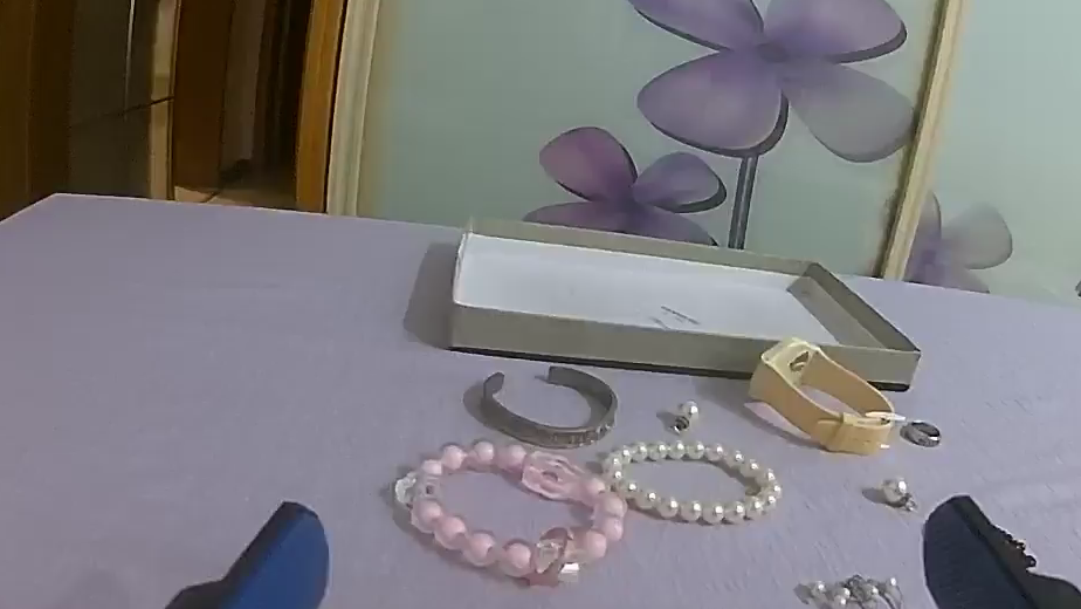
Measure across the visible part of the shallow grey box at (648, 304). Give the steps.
Actual span ≈ 31.5 cm
Edges: (452, 280), (905, 337)
Span in the image = √((905 - 452)² + (337 - 280)²) = 457 px
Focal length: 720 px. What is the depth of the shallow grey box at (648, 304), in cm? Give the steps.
Depth = focal length · actual span / span in the image = 720 · 31.5 / 457 = 49.6 cm
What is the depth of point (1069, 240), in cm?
121.4
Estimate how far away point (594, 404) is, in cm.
36.6
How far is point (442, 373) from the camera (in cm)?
36.6
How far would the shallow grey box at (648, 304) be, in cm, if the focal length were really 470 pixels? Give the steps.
Depth = focal length · actual span / span in the image = 470 · 31.5 / 457 = 32.4 cm
